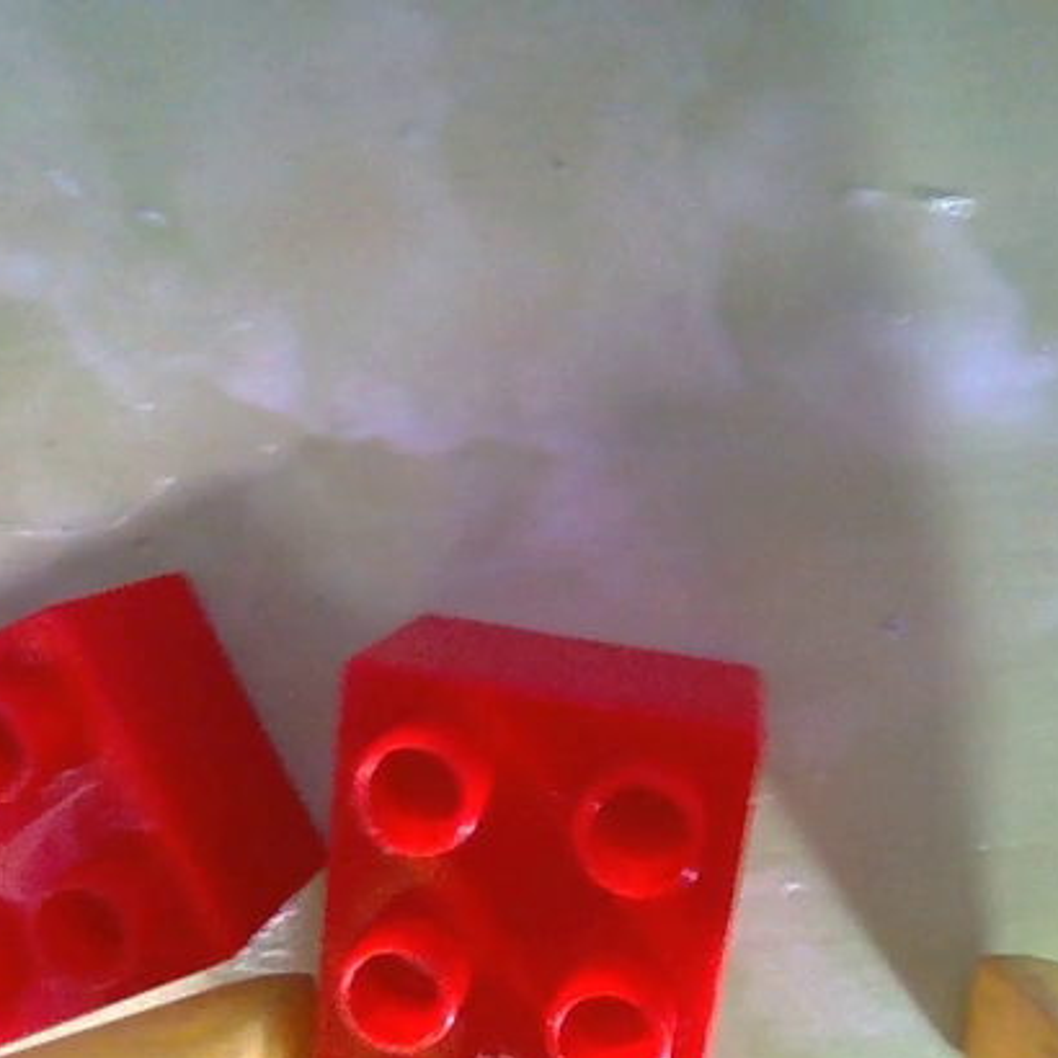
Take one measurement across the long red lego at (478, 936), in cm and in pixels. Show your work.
Actual span ≈ 3.0 cm
Opposite edges: (326, 923), (720, 957)
Span in the image = √((720 - 326)² + (957 - 923)²) = 395 px
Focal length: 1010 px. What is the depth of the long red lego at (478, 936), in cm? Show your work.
Depth = focal length × actual span / span in the image = 1010 × 3.0 / 395 = 7.7 cm
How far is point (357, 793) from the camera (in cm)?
7.2
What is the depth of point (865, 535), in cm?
8.6
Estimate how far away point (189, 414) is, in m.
0.092
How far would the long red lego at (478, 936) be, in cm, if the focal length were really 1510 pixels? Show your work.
Depth = focal length × actual span / span in the image = 1510 × 3.0 / 395 = 11.5 cm
